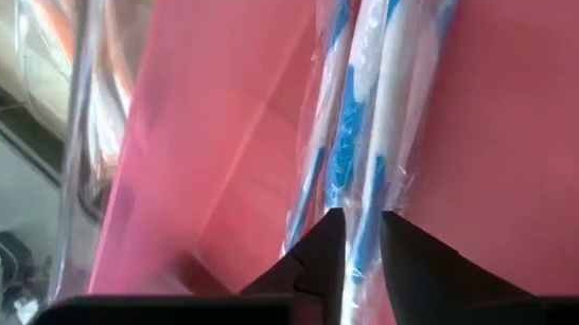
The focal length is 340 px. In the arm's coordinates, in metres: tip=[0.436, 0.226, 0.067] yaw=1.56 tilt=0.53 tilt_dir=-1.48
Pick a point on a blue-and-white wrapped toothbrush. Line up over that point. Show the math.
Blue-and-white wrapped toothbrush: at (385, 129)
Where the gripper would land: (388, 194)
Offset right in the image ≈ -0.002 m
Offset up in the image ≈ 0.025 m
Image right, in the arm's axes = (cos(yaw), sin(yaw)) = (cos(1.56), sin(1.56)) = (0.011, 1.000)
Image up, in the arm's axes = (-sin(yaw), cos(yaw)) = (-1.000, 0.011)
Move = offset right × image right + offset up × image up = -0.002 × (0.011, 1.000) + 0.025 × (-1.000, 0.011) = (-0.025, -0.002) m
Goal = tip + move = (0.436, 0.226) + (-0.025, -0.002) = (0.411, 0.224) m
Distance to move = √((-0.025)² + (-0.002)²) = 0.025 m
Lined up already (within 0.02 m)? 0.025 ≥ 0.02, so no
